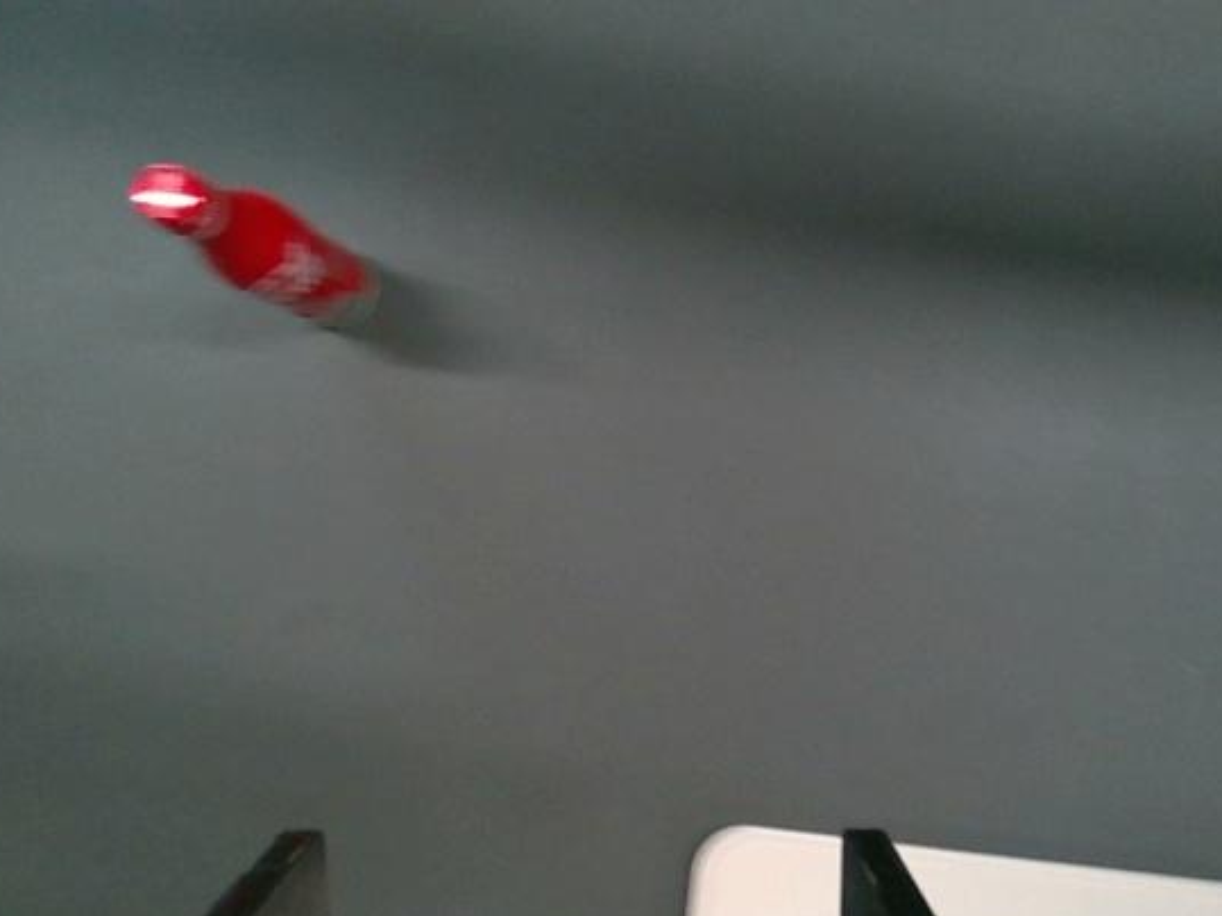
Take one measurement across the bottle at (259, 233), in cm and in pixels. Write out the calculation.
True size ≈ 4.7 cm
Endpoints: (228, 279), (280, 204)
Size in the image = √((280 - 228)² + (279 - 204)²) = 91 px
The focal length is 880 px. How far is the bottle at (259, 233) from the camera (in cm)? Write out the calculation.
Distance = focal length × true size / size in the image = 880 × 4.7 / 91 = 45.5 cm
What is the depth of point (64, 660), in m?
0.581
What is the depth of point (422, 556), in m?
0.566
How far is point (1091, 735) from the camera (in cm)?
55.5
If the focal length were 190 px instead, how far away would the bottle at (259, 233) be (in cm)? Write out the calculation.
Distance = focal length × true size / size in the image = 190 × 4.7 / 91 = 9.8 cm
